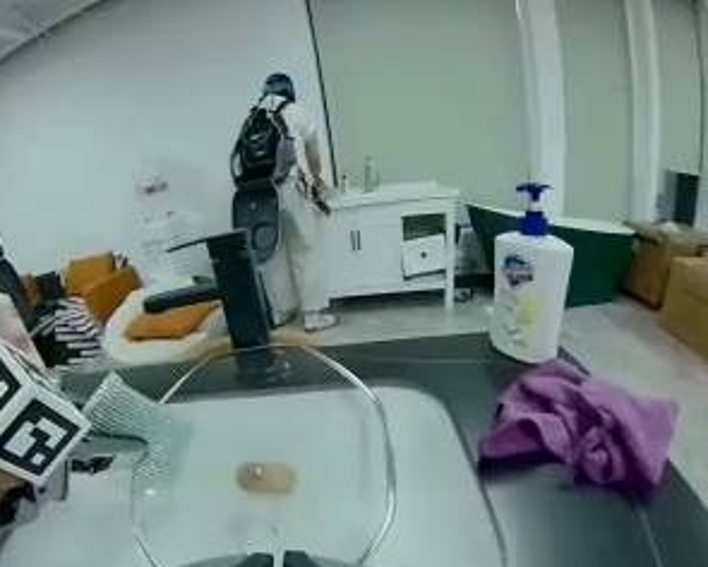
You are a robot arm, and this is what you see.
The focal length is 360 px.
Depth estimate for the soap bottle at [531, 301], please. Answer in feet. about 1.3 feet
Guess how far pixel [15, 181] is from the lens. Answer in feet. about 8.3 feet
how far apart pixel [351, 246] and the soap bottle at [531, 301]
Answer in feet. about 6.7 feet
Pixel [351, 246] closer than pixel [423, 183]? yes
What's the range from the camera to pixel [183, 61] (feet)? about 8.0 feet
